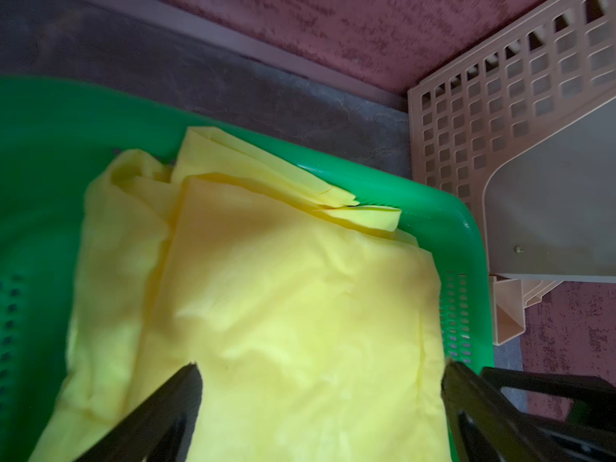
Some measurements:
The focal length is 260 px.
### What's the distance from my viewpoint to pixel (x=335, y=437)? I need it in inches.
6.6 in.

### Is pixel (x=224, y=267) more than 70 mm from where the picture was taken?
Yes.

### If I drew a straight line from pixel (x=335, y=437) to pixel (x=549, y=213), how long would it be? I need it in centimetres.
27.8 cm.

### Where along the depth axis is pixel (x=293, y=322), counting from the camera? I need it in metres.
0.157 m.

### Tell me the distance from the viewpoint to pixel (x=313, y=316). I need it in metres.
0.167 m.

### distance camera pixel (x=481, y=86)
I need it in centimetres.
28.8 cm.

